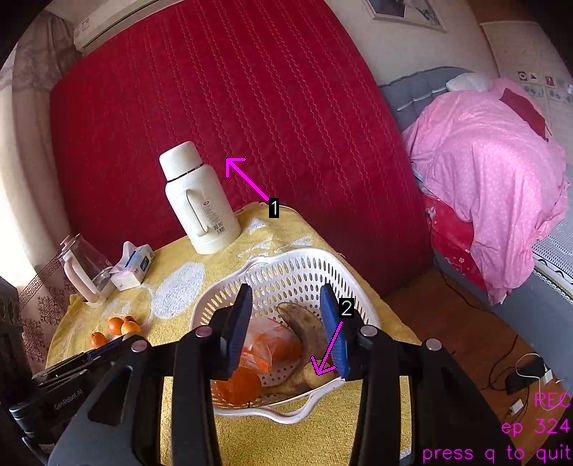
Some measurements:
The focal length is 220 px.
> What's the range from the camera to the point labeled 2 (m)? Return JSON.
{"result_m": 0.146}
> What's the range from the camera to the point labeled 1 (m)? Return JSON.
{"result_m": 0.839}
